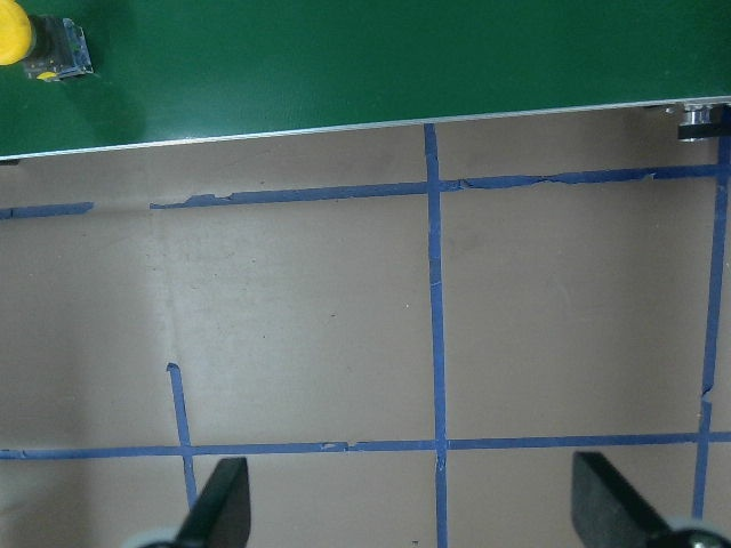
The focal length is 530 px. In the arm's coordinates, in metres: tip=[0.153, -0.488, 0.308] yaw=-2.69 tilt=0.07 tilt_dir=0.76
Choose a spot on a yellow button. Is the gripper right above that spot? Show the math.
Yellow button: pixel (16, 33)
Spot straight below the gripper: (405, 292)
Gap right in the image: about -0.235 m
Gap up in the image: about 0.189 m
Image right, in the arm's axes = (cos(yaw), sin(yaw)) = (cos(-2.69), sin(-2.69)) = (-0.900, -0.436)
Image up, in the arm's axes = (-sin(yaw), cos(yaw)) = (0.436, -0.900)
Move = gap right * image right + gap up * image up = -0.235 * (-0.900, -0.436) + 0.189 * (0.436, -0.900) = (0.294, -0.068) m
Goal = tip + move = (0.153, -0.488) + (0.294, -0.068) = (0.447, -0.556) m
Distance to move = sqrt(0.294^2 + (-0.068)^2) = 0.302 m
Lined up (within 0.02 m)? 0.302 >= 0.02, so no
